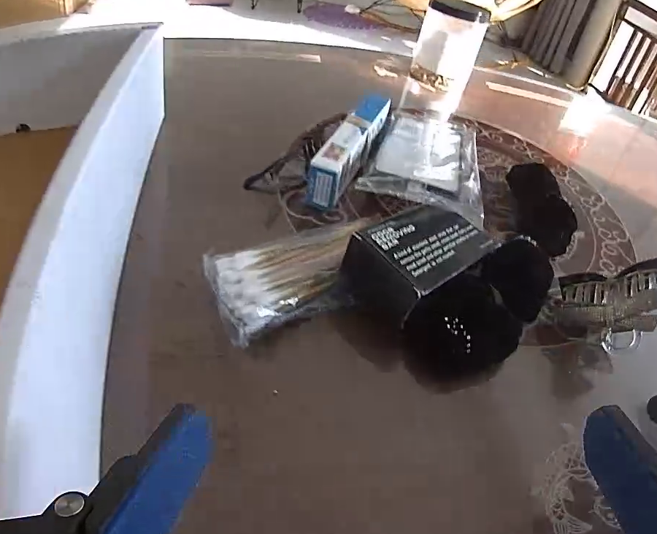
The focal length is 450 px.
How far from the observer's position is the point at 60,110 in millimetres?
344

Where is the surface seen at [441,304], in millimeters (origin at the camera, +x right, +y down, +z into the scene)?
(65, 22, 255)

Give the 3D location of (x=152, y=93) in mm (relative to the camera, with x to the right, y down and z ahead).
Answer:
(-149, -142, 334)

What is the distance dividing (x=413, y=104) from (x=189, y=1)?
2.33 m

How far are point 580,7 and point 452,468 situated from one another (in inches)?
110.84

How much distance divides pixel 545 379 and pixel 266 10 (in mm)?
2463

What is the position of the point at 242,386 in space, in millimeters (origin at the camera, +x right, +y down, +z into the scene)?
(-46, 61, 227)

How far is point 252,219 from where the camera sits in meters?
0.31

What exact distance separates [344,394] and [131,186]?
0.647ft

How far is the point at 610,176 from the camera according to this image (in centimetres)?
45.8

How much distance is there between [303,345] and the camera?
24.9cm

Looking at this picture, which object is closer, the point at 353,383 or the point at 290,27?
the point at 353,383

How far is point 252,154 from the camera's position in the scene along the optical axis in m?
0.37

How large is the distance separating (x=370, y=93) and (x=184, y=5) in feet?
7.43

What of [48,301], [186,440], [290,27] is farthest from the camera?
[290,27]

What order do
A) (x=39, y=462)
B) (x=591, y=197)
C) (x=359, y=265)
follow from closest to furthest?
(x=39, y=462) < (x=359, y=265) < (x=591, y=197)

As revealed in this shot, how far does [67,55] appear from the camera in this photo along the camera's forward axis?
312mm

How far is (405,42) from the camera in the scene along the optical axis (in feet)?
6.91

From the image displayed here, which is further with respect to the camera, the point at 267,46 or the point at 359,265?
the point at 267,46

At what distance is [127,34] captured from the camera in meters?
0.32

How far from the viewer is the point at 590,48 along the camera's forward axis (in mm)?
2067

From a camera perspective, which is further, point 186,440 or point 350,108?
point 350,108

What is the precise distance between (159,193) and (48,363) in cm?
19.8
